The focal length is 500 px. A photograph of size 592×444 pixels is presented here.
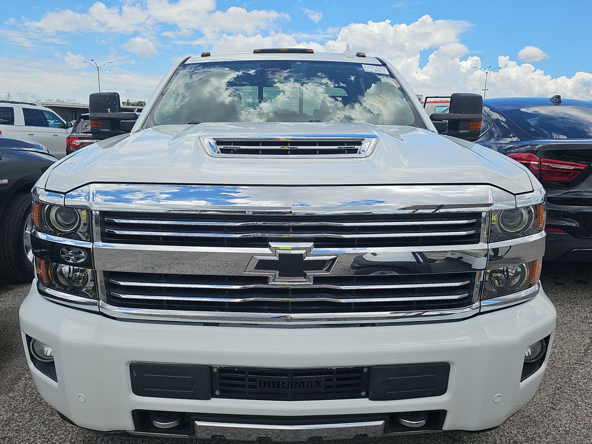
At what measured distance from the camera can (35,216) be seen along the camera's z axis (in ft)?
5.87

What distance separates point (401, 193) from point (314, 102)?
145cm

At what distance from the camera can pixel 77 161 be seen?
6.34 ft

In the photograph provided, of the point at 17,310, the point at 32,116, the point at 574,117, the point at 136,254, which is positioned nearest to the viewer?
the point at 136,254

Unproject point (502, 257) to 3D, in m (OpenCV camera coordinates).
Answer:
(0.73, 0.13, 1.78)

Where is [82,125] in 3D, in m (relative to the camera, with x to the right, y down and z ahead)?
(-4.66, -2.10, 10.75)

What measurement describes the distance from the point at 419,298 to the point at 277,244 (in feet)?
1.76

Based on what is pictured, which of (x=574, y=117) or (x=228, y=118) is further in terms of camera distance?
(x=574, y=117)

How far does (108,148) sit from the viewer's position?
212 cm

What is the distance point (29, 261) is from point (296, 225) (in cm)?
358

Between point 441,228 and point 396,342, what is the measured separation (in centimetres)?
42

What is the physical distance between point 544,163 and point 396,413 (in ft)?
9.81

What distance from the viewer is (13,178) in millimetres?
4182

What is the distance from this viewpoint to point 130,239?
1682mm

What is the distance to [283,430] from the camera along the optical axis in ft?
5.40

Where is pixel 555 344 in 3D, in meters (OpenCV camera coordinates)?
(1.77, 0.84, 3.40)

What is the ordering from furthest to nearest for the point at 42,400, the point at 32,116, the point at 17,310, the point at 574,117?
1. the point at 32,116
2. the point at 574,117
3. the point at 17,310
4. the point at 42,400

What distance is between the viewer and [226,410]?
1.65m

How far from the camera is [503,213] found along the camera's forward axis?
5.79 feet

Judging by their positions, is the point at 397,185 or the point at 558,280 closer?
the point at 397,185

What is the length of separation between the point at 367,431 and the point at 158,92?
94.2 inches

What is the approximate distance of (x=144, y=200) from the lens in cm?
164

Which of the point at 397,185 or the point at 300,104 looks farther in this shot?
the point at 300,104
